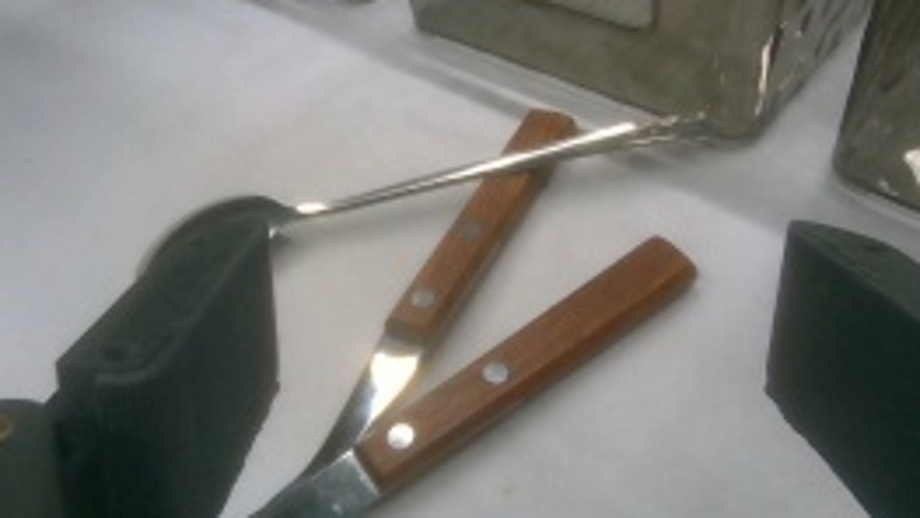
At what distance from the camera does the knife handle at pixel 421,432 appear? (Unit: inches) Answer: Roughly 6.8 in from the viewpoint.
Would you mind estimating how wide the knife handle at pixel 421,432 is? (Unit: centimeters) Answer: Just about 1.4 cm.
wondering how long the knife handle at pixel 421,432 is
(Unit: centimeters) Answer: I make the knife handle at pixel 421,432 about 9.5 cm.
